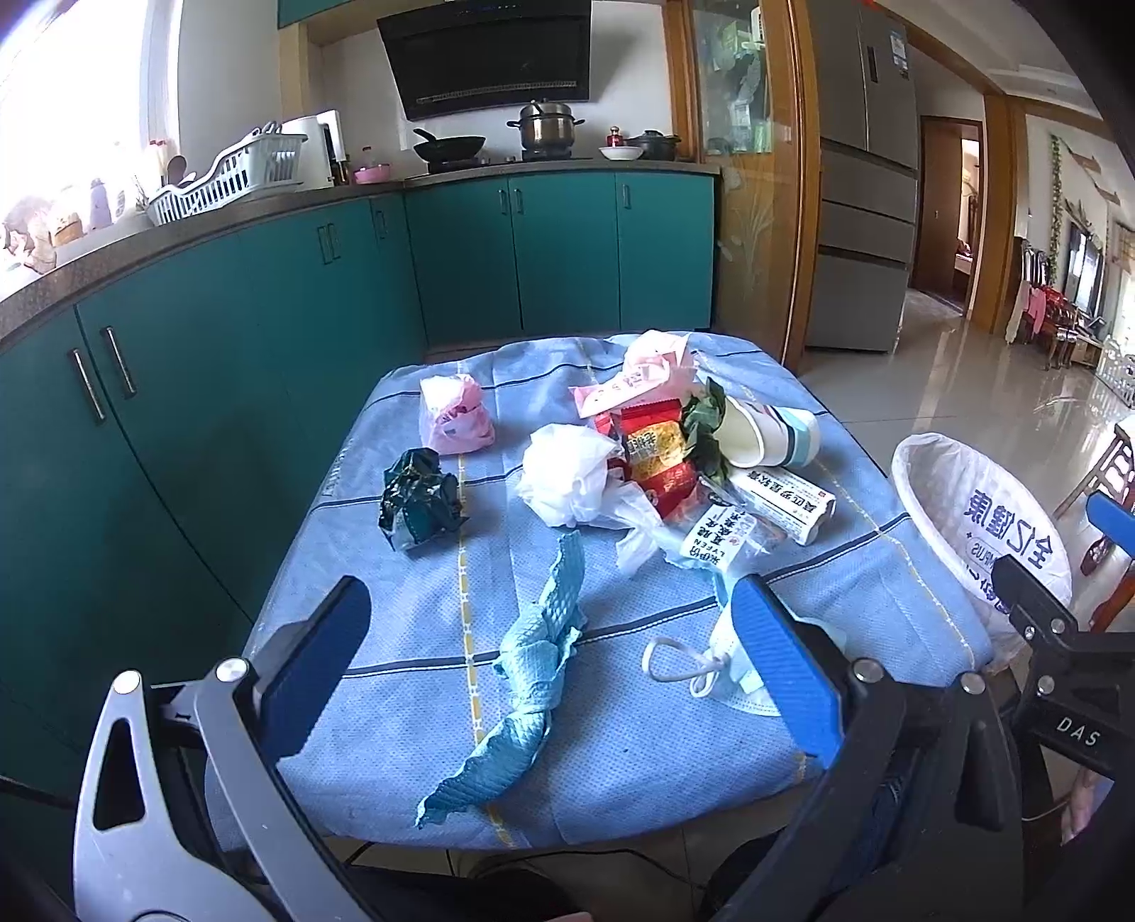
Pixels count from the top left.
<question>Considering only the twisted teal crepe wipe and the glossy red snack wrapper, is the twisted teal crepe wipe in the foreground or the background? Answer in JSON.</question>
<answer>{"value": "the foreground"}</answer>
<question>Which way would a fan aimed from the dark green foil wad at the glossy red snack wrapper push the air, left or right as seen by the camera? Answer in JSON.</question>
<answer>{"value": "right"}</answer>
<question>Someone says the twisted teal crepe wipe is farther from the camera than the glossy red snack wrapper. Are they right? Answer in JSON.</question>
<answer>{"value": "no"}</answer>
